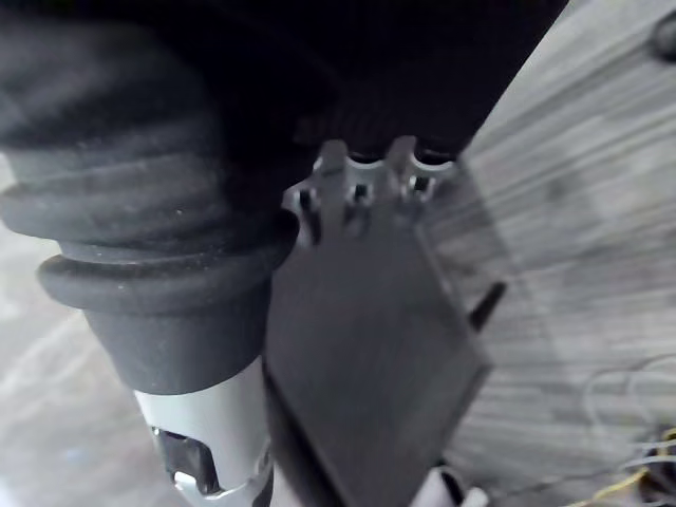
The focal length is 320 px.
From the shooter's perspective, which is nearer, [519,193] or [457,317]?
[457,317]

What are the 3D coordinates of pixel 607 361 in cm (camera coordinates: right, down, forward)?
(51.3, 17.6, 58.7)

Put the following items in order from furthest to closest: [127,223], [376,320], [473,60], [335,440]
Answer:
1. [376,320]
2. [335,440]
3. [473,60]
4. [127,223]

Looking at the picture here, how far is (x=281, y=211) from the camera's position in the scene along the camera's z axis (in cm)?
7.0

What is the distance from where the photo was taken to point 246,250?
6.4cm

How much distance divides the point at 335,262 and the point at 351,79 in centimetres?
31.6

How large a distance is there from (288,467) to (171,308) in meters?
0.293

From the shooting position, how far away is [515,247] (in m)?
0.601

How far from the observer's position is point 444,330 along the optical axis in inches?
18.68

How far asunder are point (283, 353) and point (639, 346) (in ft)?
2.033

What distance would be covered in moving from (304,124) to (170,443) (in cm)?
9.2

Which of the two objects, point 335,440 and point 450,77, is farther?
point 335,440

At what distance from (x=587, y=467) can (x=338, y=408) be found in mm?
744

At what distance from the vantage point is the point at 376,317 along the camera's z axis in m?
0.402

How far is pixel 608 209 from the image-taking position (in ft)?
1.595

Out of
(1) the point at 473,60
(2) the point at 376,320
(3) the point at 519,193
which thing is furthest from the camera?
(3) the point at 519,193

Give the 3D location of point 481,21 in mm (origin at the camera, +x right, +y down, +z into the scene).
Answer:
(35, -57, 74)

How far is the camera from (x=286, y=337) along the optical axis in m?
0.323

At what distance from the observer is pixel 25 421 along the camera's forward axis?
50.3cm

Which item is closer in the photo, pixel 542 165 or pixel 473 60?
pixel 473 60

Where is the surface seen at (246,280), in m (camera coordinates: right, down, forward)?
(-0.017, 0.003, 0.066)

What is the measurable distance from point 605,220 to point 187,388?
0.632 m

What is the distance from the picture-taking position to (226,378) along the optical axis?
7.7 centimetres
